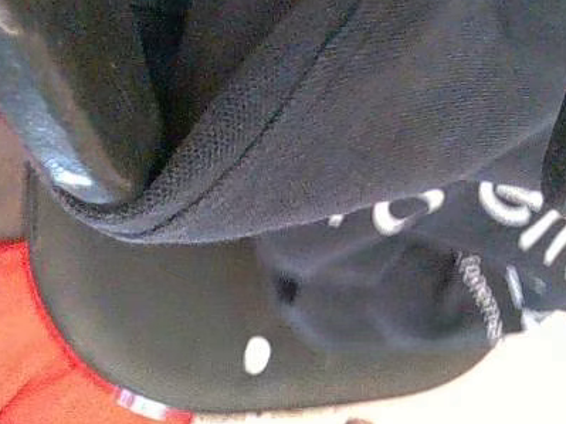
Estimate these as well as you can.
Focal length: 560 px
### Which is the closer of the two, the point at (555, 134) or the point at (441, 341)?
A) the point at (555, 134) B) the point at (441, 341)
A

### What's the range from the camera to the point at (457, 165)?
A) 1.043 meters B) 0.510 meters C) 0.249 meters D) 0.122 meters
D

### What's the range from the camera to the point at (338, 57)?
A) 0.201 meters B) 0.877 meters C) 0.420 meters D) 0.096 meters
D

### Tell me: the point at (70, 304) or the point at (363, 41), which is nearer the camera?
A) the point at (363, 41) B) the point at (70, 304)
A

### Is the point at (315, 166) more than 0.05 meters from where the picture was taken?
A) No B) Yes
B

